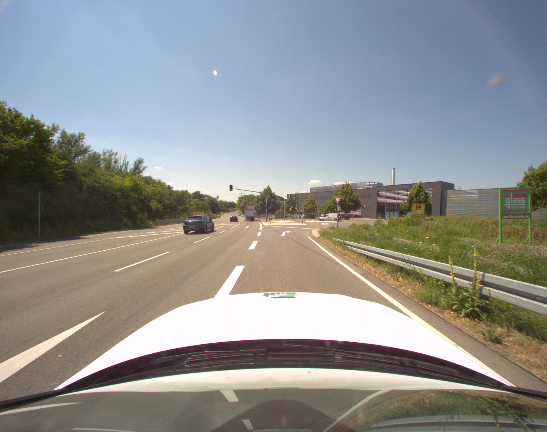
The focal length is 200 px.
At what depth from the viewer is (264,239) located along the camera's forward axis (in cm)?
1269

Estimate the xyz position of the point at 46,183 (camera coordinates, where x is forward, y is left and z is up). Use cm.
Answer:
(1707, 1927, 254)

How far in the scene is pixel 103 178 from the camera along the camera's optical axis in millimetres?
23338

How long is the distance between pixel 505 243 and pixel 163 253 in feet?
58.5

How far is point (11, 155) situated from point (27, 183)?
2.58 meters

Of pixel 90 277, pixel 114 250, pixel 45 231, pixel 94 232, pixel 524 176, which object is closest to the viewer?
pixel 90 277

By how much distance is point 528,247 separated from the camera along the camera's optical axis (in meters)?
9.58

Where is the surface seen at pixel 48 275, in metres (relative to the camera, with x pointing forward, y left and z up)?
(5.34, 5.97, -1.56)

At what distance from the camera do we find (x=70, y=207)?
20068 mm

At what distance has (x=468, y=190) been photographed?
53381 millimetres

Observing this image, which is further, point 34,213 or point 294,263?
point 34,213

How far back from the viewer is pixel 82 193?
22.5 metres

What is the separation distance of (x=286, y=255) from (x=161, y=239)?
1009cm

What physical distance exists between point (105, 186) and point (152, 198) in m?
15.2

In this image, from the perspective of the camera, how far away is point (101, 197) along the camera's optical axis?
24.0 metres

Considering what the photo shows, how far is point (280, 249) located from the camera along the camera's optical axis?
30.3 ft

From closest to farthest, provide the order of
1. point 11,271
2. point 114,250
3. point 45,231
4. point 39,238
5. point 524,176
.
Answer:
1. point 11,271
2. point 114,250
3. point 39,238
4. point 45,231
5. point 524,176

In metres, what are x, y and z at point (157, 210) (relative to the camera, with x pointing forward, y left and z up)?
(36.51, 21.33, 0.81)

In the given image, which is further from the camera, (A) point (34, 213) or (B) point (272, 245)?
(A) point (34, 213)

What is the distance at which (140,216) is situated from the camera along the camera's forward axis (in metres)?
30.7

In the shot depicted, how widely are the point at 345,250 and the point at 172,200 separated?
151ft

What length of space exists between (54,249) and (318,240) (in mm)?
13361

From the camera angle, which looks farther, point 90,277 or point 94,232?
point 94,232
